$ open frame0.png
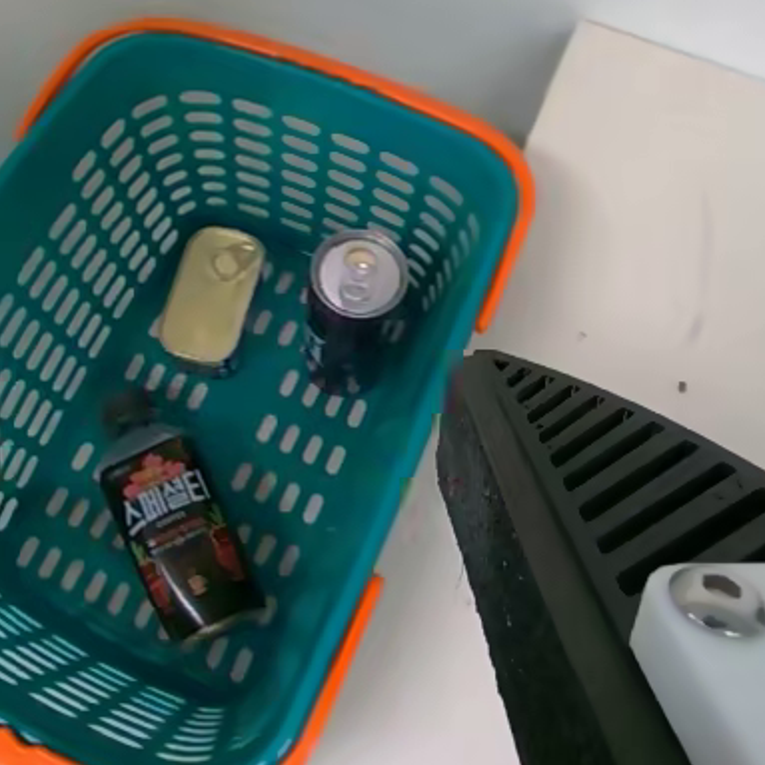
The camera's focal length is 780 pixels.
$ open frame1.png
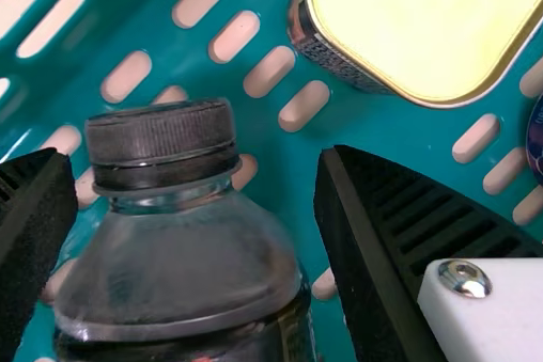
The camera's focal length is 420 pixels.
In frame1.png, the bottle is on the left.
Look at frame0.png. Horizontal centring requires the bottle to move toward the right.
